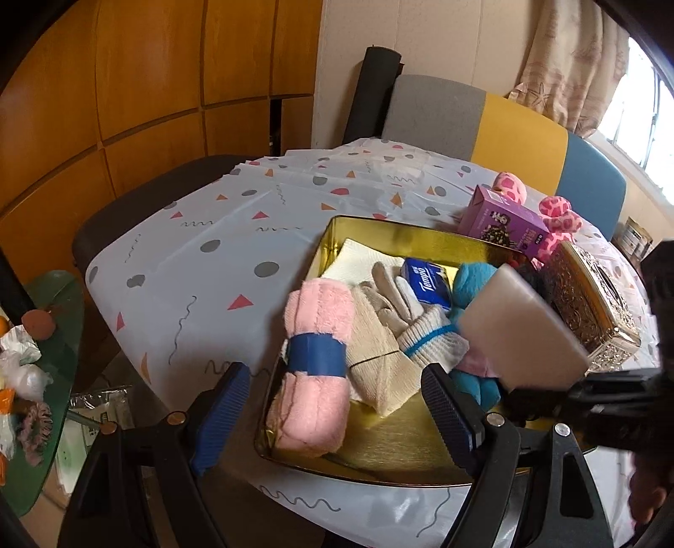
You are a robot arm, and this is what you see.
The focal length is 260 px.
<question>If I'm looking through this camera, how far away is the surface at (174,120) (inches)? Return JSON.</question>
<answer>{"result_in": 22.5}</answer>
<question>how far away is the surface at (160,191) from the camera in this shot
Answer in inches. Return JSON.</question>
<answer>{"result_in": 19.4}</answer>
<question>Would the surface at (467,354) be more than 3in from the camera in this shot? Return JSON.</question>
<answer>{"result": true}</answer>
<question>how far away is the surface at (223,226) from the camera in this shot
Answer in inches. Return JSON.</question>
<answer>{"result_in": 14.8}</answer>
